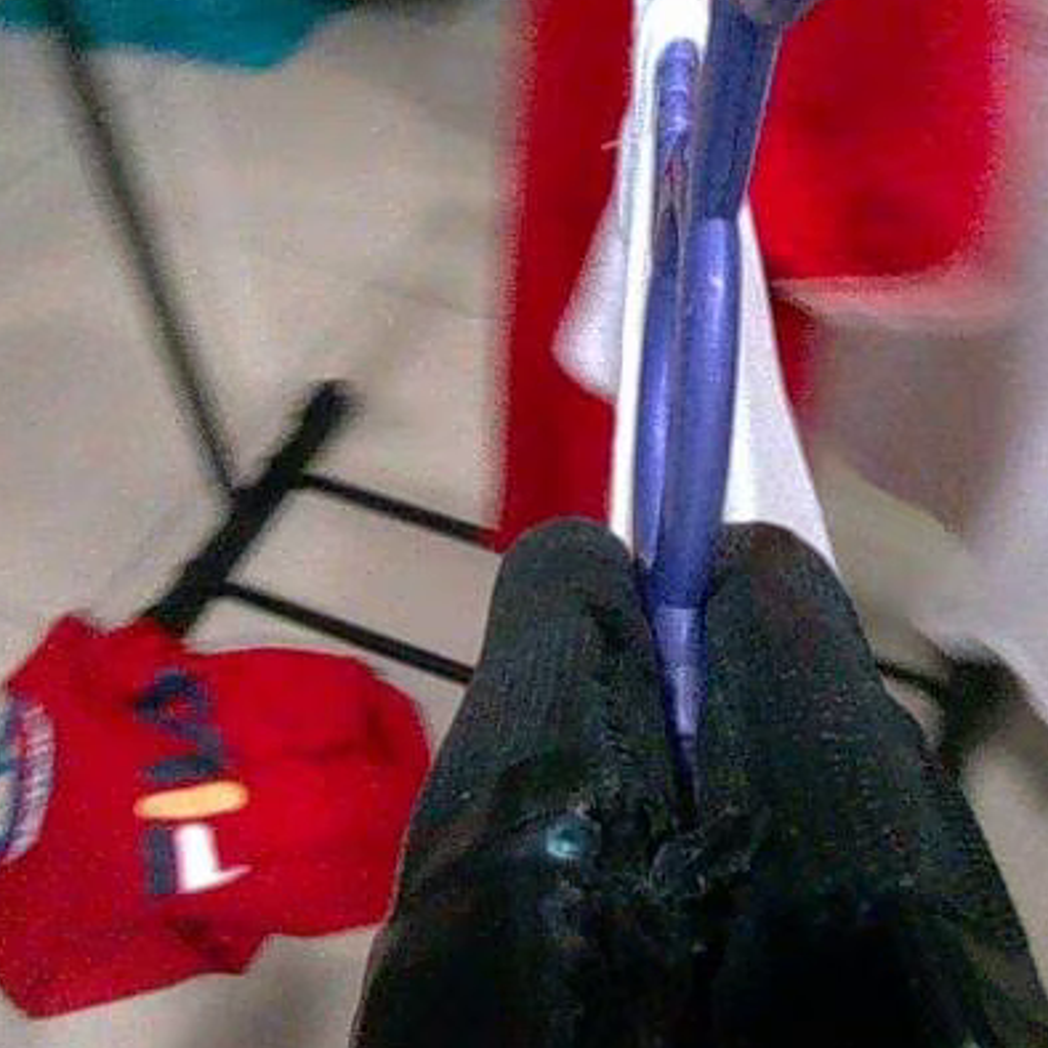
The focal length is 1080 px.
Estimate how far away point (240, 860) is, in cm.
78.2
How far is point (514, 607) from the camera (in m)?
0.08
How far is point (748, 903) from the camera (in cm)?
6.0
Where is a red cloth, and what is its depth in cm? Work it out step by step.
Location: (97, 908)
Edges: (169, 982), (227, 652)
Size in pixels = sqrt((227 - 169)^2 + (982 - 652)^2) = 335 px
Actual size: about 24.7 cm
Depth = focal length * actual size / size in pixels = 1080 * 24.7 / 335 = 79.6 cm
